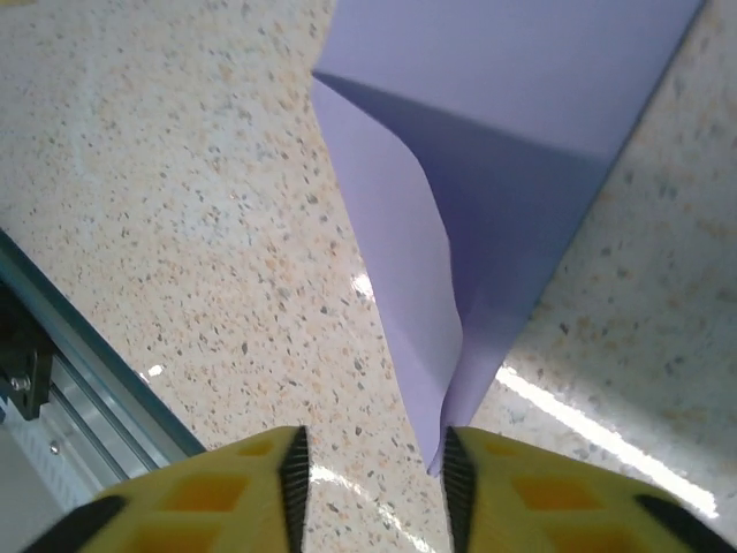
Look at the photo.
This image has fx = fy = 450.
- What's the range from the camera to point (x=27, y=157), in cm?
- Around 28.3 centimeters.
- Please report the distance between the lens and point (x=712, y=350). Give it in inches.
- Around 4.0 inches.
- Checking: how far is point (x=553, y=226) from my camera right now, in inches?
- Around 4.6 inches.
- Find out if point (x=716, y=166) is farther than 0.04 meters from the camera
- Yes.
